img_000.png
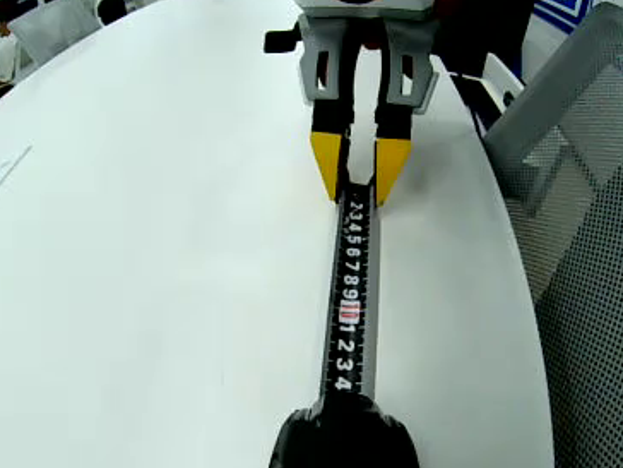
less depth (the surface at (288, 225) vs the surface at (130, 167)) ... The surface at (288, 225).
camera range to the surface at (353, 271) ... 213 mm.
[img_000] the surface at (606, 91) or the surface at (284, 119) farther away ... The surface at (284, 119).
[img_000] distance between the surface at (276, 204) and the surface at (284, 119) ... 130 mm.
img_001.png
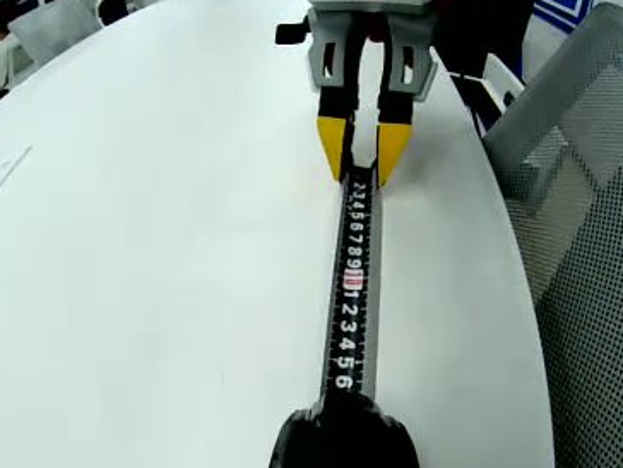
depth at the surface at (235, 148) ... 320 mm.
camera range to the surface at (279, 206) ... 262 mm.
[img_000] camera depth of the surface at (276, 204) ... 262 mm.
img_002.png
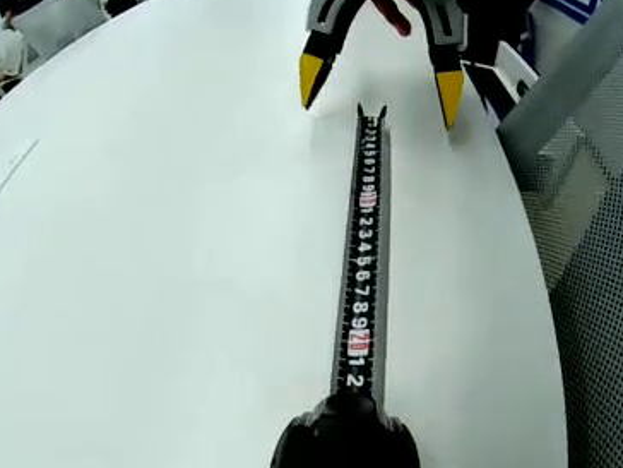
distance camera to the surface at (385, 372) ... 168 mm.
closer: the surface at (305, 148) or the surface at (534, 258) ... The surface at (534, 258).
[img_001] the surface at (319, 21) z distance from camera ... 232 mm.
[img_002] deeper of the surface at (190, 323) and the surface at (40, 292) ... The surface at (40, 292).
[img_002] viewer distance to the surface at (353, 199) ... 245 mm.
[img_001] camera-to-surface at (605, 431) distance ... 128 mm.
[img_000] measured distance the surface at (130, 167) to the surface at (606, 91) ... 419 mm.
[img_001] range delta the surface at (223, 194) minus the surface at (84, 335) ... 78 mm.
